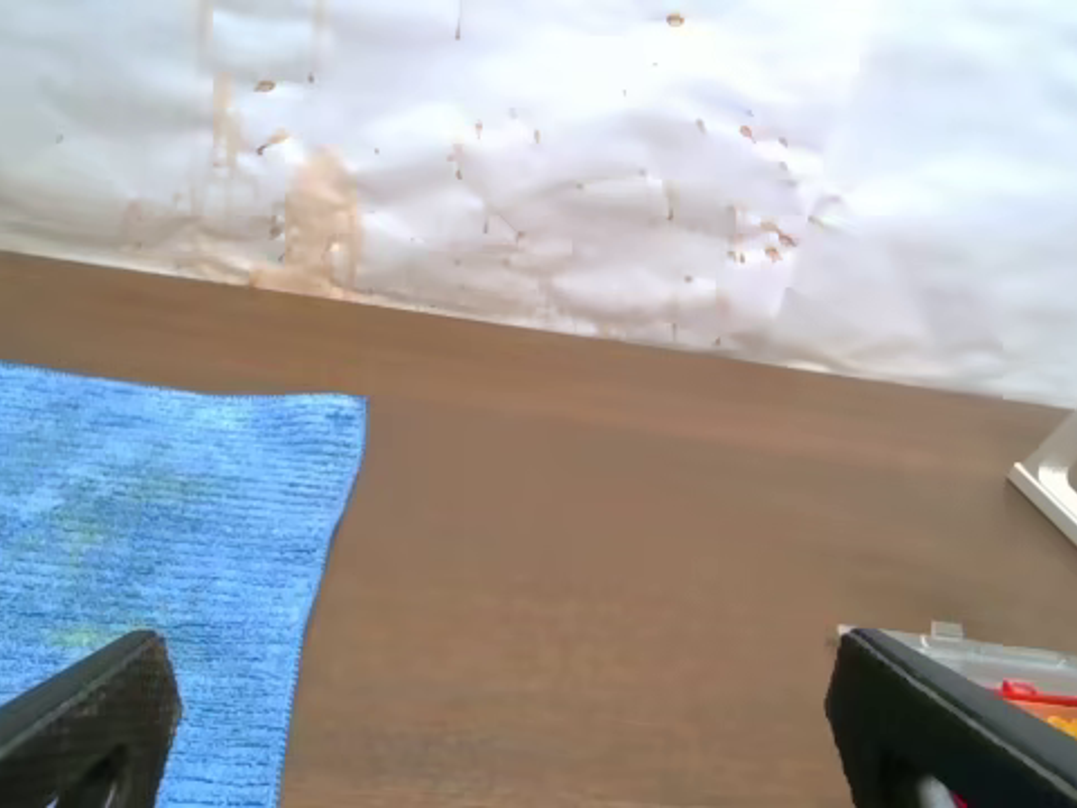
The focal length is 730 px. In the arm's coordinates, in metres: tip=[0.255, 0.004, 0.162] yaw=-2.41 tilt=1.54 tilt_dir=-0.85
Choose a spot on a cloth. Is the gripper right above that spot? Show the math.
Cloth: pixel (30, 539)
Spot straight below the gripper: below the picture
Error right in the picture ~ -0.192 m
Error up in the picture ~ 0.179 m
Picture right, in the arm's axes = (cos(yaw), sin(yaw)) = (cos(-2.41), sin(-2.41)) = (-0.744, -0.668)
Picture up, in the arm's axes = (-sin(yaw), cos(yaw)) = (0.668, -0.744)
Move = error right * picture right + error up * picture up = -0.192 * (-0.744, -0.668) + 0.179 * (0.668, -0.744) = (0.262, -0.005) m
New position = tip + move = (0.255, 0.004) + (0.262, -0.005) = (0.517, -0.001) m
Distance to move = sqrt(0.262**2 + (-0.005)**2) = 0.262 m
Lined up (within 0.02 m)? 0.262 >= 0.02, so no
